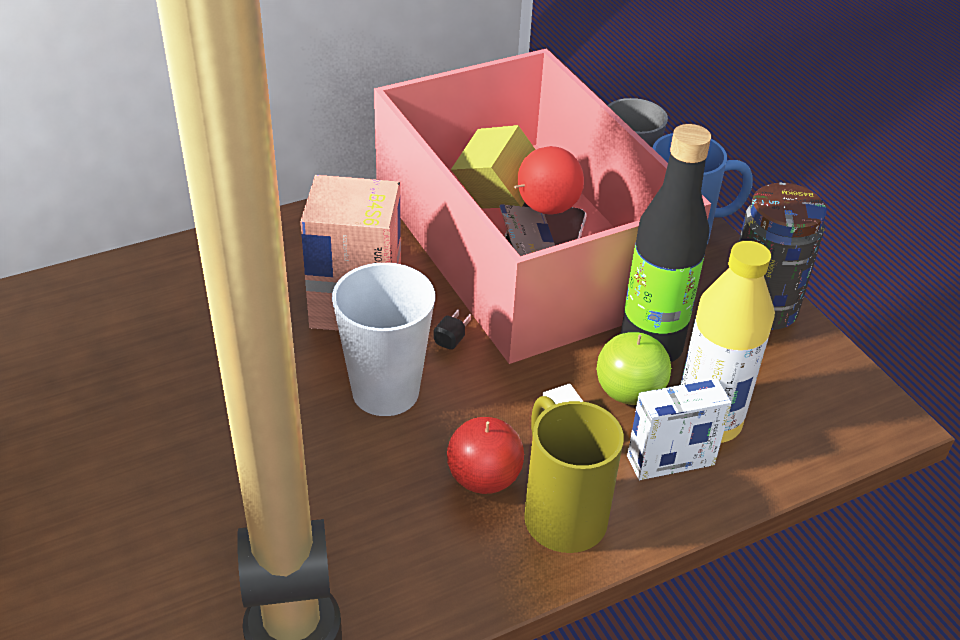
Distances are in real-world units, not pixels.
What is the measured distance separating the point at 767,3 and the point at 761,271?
2.44 meters

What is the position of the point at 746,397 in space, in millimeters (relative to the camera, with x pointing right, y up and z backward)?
(222, -65, -965)

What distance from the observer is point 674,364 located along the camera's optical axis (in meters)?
1.06

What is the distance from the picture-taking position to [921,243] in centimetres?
237.0

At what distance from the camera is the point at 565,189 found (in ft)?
3.59

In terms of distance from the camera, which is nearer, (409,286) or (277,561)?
(277,561)

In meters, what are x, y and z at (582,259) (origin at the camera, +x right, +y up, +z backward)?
(0.089, 0.053, -1.010)

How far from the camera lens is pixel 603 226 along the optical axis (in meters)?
1.20

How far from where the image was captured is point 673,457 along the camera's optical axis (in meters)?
0.95

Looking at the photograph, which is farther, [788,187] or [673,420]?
[788,187]

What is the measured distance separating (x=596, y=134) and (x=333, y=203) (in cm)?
31.2

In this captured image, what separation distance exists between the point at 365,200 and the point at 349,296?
9.6 cm

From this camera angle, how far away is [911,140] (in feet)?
8.70

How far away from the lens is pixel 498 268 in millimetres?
1012

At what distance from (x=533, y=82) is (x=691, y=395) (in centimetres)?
46.7

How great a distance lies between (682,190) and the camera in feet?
3.10

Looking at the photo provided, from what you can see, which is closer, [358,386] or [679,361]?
[358,386]
